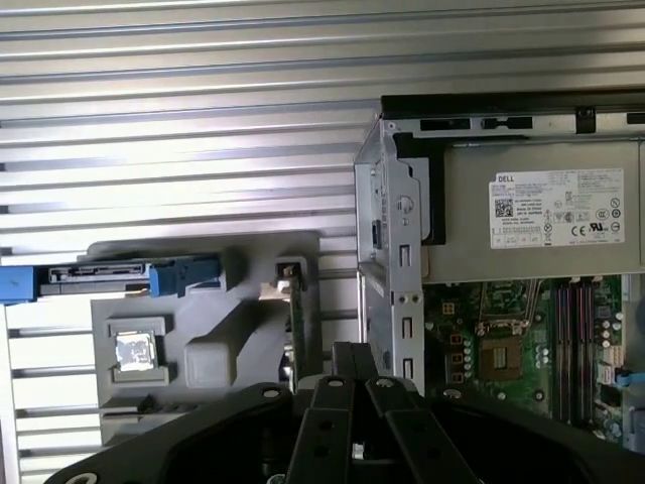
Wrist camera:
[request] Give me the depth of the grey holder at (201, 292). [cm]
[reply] About 37.1 cm.
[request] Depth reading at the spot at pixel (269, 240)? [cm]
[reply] About 37.5 cm.
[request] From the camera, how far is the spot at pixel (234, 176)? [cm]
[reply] About 37.5 cm.
